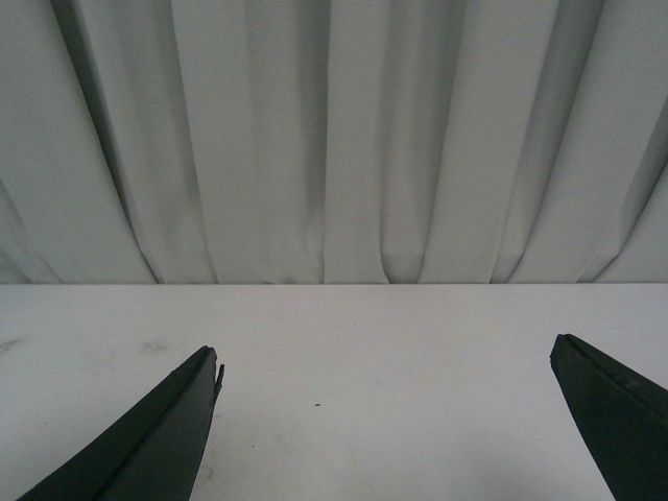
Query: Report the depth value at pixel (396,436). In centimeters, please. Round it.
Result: 38 centimeters
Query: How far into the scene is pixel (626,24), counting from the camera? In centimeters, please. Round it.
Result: 38 centimeters
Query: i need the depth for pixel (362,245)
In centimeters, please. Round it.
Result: 53 centimeters
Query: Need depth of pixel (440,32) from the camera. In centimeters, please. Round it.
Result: 40 centimeters
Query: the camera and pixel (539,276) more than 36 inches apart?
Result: no
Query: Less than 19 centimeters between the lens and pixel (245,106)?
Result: no
